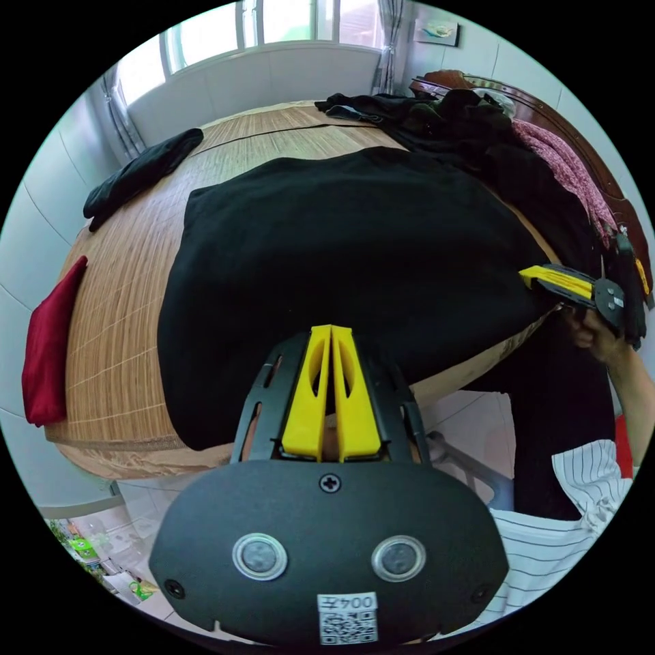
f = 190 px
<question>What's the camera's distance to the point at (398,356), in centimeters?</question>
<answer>15.8</answer>
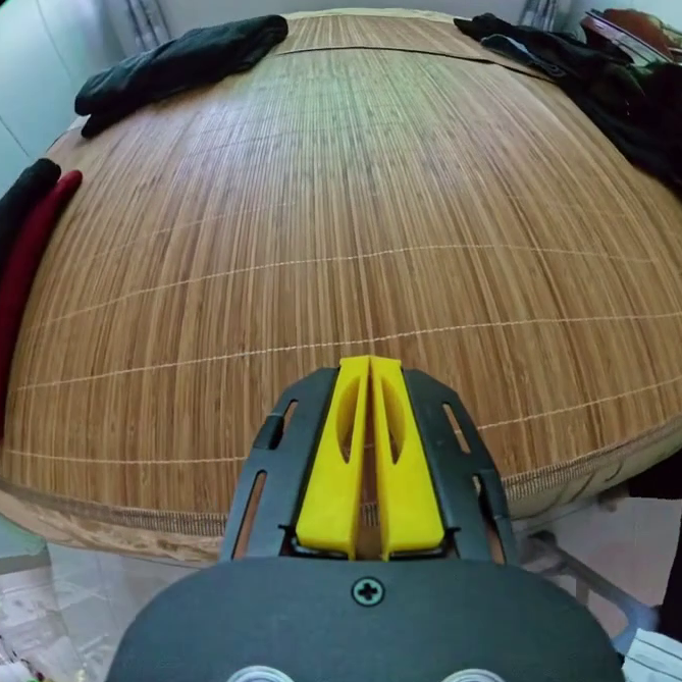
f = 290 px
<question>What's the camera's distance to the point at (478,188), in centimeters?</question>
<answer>24.9</answer>
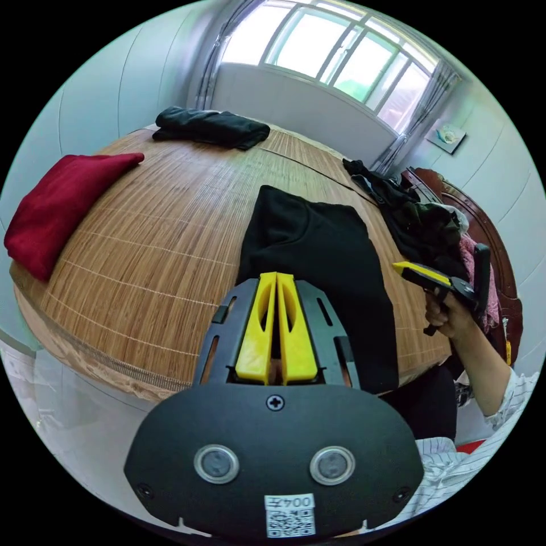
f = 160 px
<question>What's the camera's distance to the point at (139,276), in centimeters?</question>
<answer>18.8</answer>
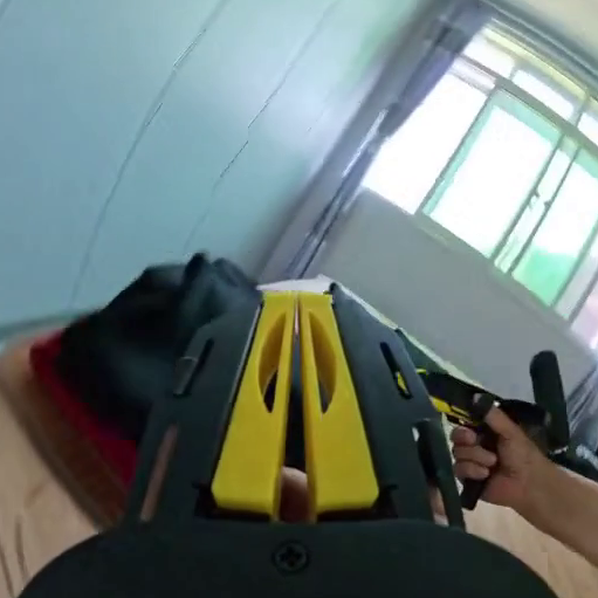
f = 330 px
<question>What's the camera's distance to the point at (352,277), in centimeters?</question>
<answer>271.9</answer>
